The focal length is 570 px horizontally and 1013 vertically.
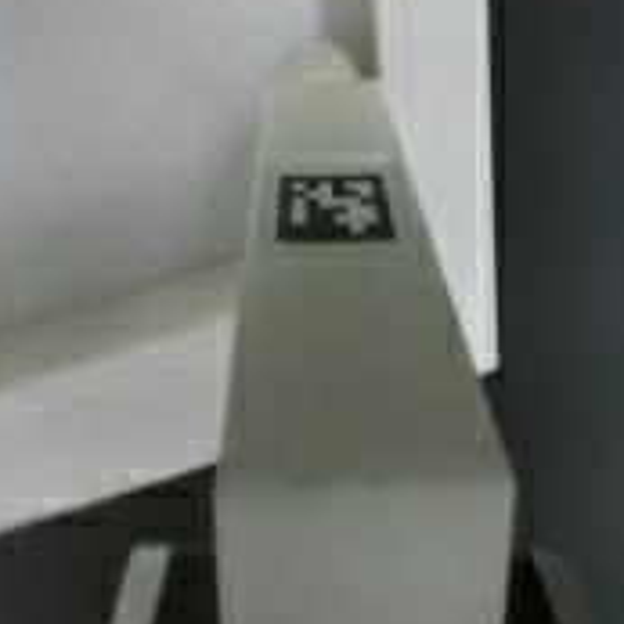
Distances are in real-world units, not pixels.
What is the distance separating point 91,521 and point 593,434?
0.192 meters

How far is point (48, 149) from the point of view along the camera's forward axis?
0.183 m

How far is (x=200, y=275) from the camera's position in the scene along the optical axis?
0.191 meters

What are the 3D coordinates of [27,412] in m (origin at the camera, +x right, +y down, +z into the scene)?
(-0.088, 0.017, 0.176)

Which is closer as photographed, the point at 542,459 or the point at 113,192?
the point at 113,192

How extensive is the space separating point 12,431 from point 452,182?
140 mm

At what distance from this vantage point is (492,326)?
17.3 centimetres

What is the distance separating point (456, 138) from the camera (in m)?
0.158

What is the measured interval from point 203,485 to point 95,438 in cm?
5.0

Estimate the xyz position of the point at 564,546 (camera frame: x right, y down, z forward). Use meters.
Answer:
(0.100, 0.052, 0.228)

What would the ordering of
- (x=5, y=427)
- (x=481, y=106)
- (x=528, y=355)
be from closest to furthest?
(x=481, y=106), (x=5, y=427), (x=528, y=355)

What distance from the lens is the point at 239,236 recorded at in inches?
7.50

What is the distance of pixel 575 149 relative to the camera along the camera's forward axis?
0.620ft

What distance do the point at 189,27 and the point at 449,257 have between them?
0.289 feet

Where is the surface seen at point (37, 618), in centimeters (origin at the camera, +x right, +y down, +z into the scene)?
(-11.1, 7.0, 23.3)

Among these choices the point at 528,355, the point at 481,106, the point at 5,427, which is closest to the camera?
the point at 481,106

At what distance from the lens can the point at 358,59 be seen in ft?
0.582

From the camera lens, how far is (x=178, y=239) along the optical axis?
0.190 m

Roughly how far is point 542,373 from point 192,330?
0.126m

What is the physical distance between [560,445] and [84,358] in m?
0.170

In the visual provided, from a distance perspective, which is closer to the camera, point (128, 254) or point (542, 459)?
point (128, 254)

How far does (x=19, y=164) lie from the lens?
18.3 cm

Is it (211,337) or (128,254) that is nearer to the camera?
(211,337)
